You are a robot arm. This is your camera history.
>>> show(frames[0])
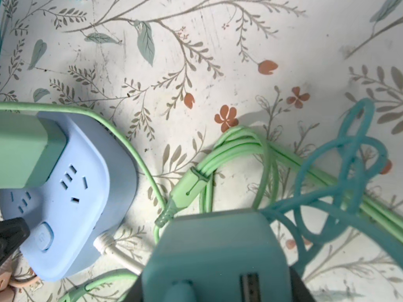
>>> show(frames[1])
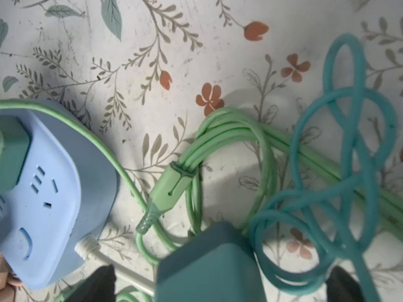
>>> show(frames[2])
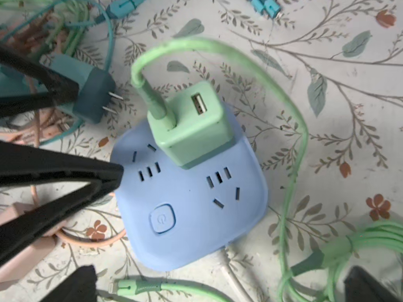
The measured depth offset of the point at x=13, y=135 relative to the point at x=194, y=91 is 109 millimeters.
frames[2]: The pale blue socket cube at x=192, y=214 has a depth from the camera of 173 millimeters.
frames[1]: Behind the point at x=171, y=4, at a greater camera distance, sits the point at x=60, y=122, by 22 millimeters.
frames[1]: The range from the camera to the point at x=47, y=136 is 161 millimeters.
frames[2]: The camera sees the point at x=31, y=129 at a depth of 252 millimeters.
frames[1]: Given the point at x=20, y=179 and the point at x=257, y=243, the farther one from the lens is the point at x=20, y=179.
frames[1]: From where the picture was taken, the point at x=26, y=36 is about 213 millimeters away.
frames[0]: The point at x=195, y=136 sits 179 millimeters from the camera.
